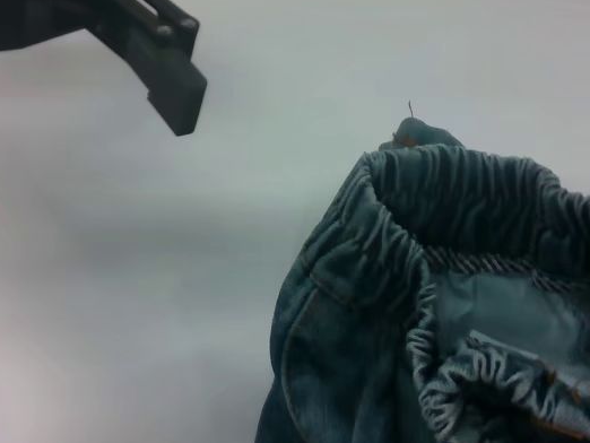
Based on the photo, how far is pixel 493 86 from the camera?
1.358 feet

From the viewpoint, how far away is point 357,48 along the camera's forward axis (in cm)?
43.4

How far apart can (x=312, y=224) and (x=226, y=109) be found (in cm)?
9.9

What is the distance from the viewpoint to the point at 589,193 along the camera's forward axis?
0.36m

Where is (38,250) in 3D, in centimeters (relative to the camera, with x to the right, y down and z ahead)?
(-12.0, 1.4, 32.3)

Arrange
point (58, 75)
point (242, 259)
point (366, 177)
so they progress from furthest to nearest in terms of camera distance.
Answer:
1. point (58, 75)
2. point (242, 259)
3. point (366, 177)

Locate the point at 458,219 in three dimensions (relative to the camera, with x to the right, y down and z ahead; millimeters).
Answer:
(65, -1, 274)

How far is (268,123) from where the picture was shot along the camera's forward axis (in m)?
0.38

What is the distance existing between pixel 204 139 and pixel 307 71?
0.280 feet

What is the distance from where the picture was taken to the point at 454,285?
0.912 ft

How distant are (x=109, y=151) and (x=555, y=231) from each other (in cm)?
22.7

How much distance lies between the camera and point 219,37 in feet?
1.43

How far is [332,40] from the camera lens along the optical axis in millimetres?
439

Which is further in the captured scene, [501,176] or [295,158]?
[295,158]

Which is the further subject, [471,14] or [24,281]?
[471,14]

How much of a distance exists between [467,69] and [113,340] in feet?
0.88

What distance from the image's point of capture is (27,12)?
0.25m

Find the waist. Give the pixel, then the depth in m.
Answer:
(463,207), 0.271 m
